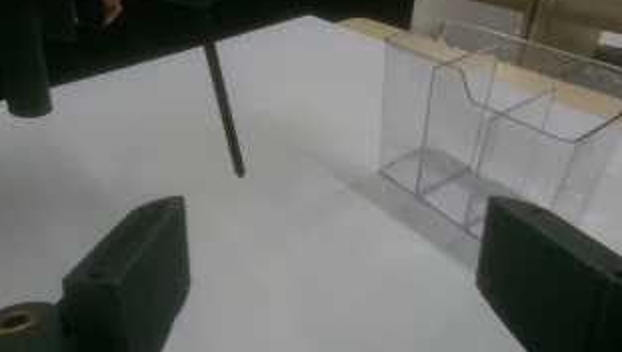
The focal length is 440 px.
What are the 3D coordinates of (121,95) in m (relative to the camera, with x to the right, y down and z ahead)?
(-0.204, -0.087, 0.462)

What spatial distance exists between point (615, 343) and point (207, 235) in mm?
251

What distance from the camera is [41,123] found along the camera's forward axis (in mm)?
420

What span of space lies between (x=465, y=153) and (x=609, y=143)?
0.228 ft

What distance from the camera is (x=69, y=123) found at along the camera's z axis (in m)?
0.418

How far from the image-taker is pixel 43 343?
0.185 feet

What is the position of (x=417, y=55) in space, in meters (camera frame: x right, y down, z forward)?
(0.062, -0.070, 0.259)

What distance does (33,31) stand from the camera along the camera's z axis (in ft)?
0.746

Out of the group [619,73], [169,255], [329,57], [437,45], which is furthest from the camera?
[329,57]

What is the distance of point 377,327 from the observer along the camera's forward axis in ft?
0.744

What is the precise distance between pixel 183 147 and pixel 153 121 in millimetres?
63

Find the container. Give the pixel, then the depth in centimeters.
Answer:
(513,123), 22.5 centimeters

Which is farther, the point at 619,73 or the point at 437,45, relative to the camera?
the point at 437,45

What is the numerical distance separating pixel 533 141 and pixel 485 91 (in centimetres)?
8.4

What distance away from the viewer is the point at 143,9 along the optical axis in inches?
32.06

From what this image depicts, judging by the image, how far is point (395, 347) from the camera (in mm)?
217

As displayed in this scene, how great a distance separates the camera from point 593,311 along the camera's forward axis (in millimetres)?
62

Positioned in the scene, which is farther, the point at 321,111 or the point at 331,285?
the point at 321,111
